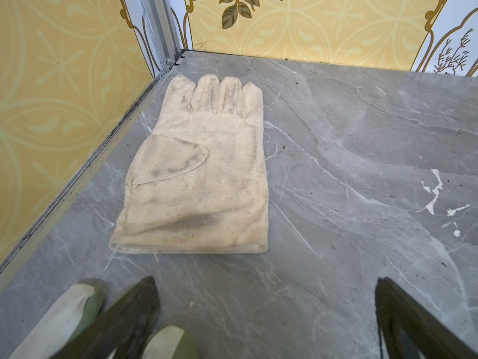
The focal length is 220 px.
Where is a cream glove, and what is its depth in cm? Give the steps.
Pixel: (196, 185)
Edge pixels: (131, 163), (264, 163)
Span in pixels = 264 − 131 = 133 px
Actual span ≈ 14.0 cm
Distance from the camera = focal length × actual span / span in pixels = 220 × 14.0 / 133 = 23.2 cm
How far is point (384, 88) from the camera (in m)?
0.351
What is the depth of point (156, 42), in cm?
38.3
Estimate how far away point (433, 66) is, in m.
0.412
